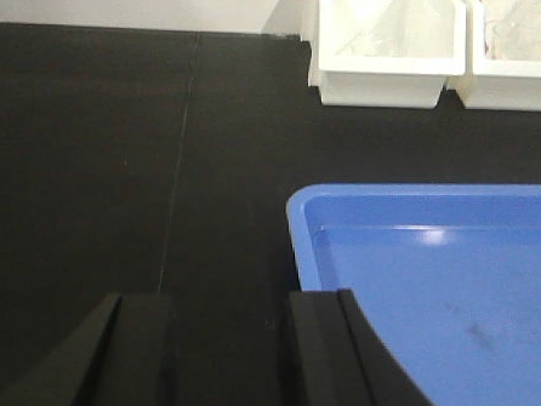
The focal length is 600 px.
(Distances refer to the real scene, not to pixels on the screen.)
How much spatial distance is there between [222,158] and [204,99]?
0.402ft

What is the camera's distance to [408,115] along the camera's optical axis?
67.7cm

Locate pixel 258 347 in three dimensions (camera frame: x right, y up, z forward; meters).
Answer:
(-0.008, -0.097, 0.407)

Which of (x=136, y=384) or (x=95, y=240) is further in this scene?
(x=95, y=240)

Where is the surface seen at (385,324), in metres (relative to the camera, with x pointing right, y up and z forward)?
(0.079, -0.084, 0.428)

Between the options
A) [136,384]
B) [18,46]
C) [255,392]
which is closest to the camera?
[136,384]

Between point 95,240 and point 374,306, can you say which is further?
point 95,240

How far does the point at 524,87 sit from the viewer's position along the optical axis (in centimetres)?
67.9

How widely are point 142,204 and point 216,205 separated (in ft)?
0.212

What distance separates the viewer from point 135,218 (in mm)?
502

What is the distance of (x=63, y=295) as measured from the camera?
42.9cm

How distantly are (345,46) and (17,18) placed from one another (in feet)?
1.500

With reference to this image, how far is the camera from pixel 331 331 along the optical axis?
0.100 m

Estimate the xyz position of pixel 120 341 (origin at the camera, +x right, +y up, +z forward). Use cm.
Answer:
(-2.4, -2.2, 9.7)

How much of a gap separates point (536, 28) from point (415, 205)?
1.350ft

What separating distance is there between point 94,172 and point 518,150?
1.399 feet

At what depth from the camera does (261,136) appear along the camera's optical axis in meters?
0.624

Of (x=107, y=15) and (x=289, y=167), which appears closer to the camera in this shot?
(x=289, y=167)

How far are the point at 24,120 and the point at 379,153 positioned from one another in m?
0.370

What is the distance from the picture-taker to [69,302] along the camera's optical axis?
42.3cm

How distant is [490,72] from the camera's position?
649mm

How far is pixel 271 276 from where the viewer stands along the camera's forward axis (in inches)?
18.06

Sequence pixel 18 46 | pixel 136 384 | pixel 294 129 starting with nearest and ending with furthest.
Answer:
pixel 136 384
pixel 294 129
pixel 18 46
